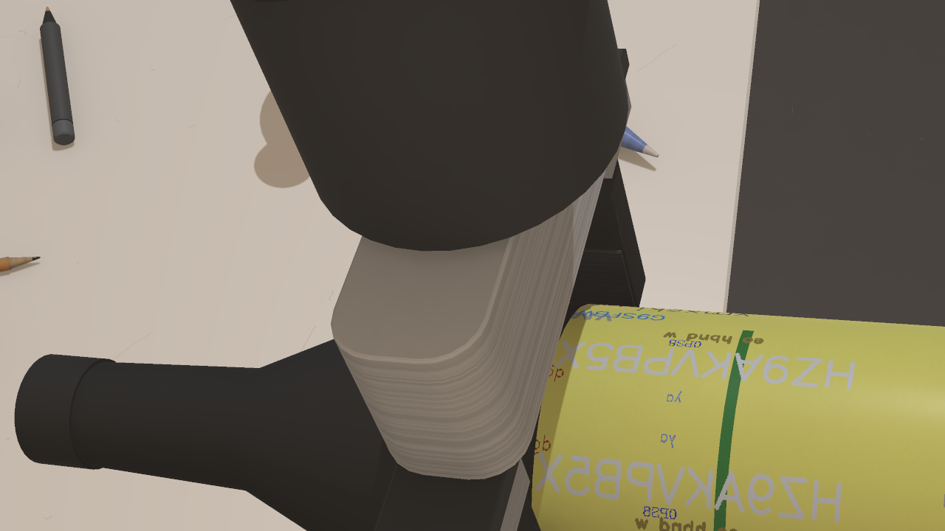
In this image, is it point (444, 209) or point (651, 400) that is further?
point (651, 400)

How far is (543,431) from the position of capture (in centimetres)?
34.1

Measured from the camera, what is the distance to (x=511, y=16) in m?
0.24

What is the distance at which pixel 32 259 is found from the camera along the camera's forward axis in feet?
2.81

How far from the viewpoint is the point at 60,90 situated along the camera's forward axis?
917mm

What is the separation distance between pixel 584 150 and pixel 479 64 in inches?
1.32

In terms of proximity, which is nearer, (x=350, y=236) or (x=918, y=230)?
(x=350, y=236)

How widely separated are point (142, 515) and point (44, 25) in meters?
0.34

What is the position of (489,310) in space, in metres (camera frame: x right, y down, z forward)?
(0.003, 0.008, 0.264)

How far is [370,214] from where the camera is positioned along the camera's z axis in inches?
10.62

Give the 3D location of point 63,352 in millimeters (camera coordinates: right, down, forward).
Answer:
(-217, 46, 828)

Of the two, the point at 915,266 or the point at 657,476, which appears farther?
the point at 915,266

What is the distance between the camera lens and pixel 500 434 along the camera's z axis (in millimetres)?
280

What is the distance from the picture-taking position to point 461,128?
24.9 cm

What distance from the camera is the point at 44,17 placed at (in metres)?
0.95

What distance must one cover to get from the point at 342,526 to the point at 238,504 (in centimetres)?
42.3

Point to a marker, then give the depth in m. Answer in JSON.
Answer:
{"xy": [57, 80], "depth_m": 0.920}
